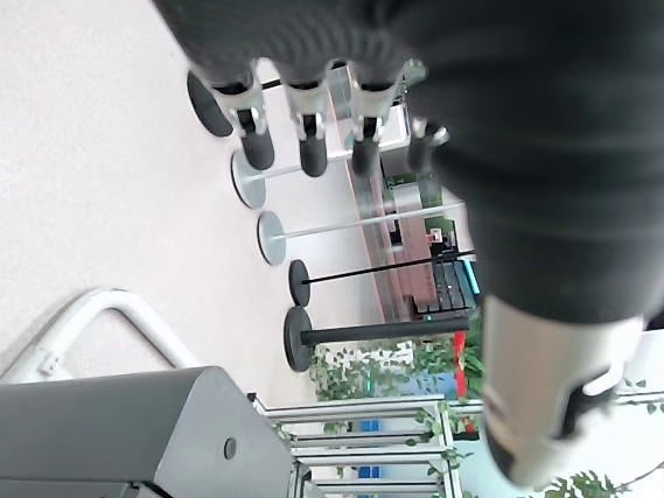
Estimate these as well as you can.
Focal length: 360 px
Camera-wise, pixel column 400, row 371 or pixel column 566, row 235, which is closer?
pixel column 566, row 235
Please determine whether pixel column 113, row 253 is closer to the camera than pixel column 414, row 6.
no
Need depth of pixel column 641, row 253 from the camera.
2.7 inches
